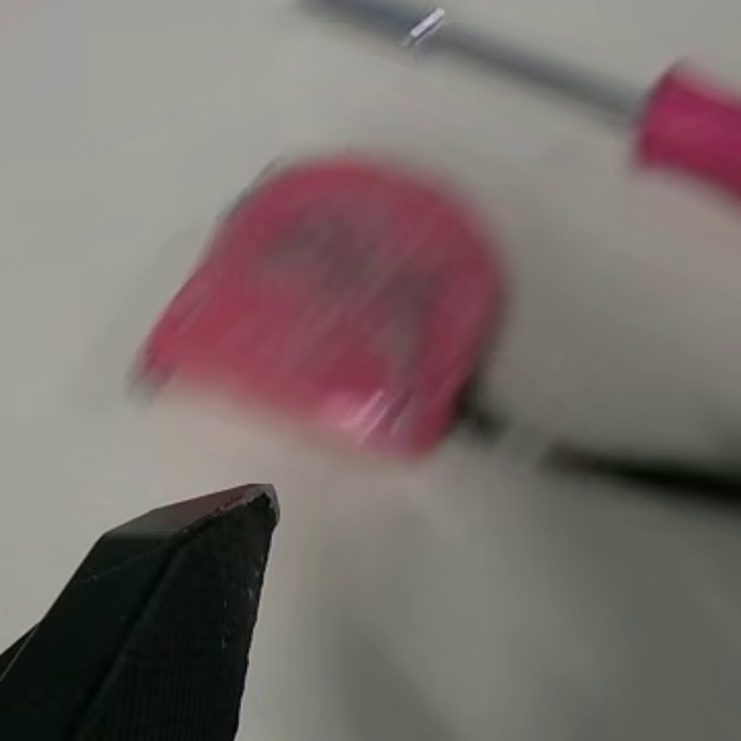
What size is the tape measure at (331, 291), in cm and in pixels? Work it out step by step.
Actual size ≈ 5.5 cm
Endpoints: (294, 420), (371, 159)
Apparent size = √((371 - 294)² + (420 - 159)²) = 272 px
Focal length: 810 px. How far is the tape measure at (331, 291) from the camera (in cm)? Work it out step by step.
Depth = focal length × actual size / apparent size = 810 × 5.5 / 272 = 16.4 cm
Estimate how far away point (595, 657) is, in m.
0.138
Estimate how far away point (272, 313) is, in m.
0.153
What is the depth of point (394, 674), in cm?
13.7
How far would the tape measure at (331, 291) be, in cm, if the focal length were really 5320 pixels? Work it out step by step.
Depth = focal length × actual size / apparent size = 5320 × 5.5 / 272 = 107.6 cm
